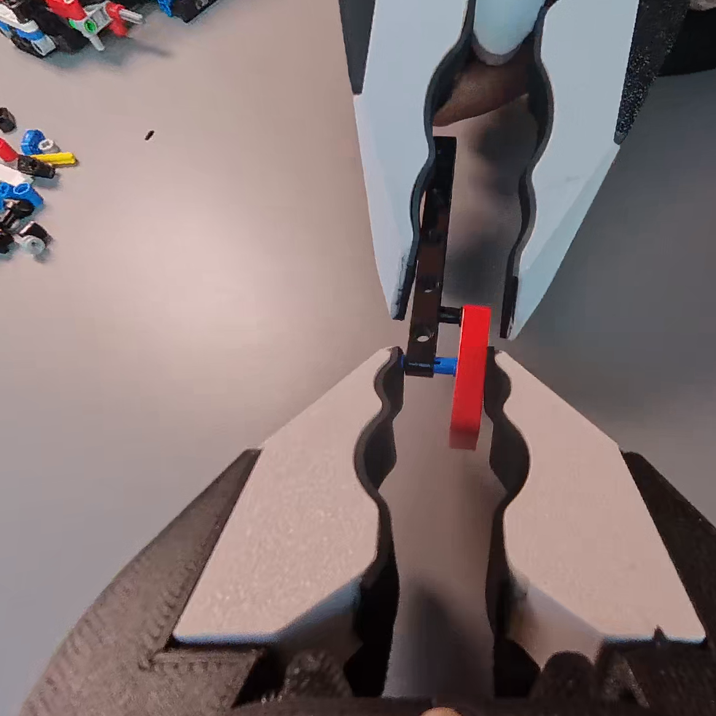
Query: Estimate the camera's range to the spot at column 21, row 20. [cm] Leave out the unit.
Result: 31.5
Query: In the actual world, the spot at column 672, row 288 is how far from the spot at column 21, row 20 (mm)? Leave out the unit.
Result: 357
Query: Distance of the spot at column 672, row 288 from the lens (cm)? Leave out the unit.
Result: 17.8
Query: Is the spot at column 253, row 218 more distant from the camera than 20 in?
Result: No.
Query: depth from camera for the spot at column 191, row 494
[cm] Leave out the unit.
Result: 17.9
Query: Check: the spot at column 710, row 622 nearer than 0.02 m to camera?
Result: No.
